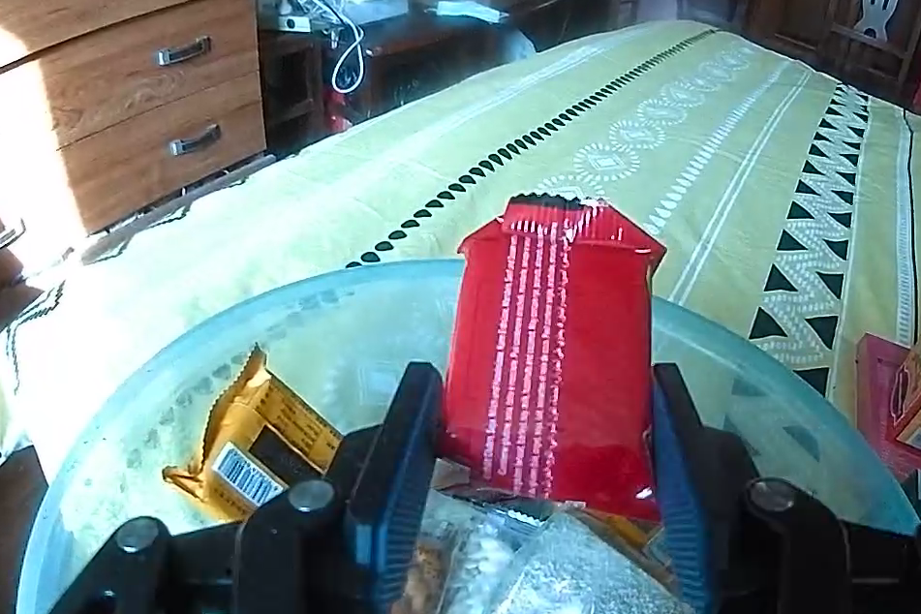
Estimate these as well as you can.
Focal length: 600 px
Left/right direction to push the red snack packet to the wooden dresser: left.
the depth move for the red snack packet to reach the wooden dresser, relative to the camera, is farther
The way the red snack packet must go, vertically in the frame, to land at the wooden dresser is up.
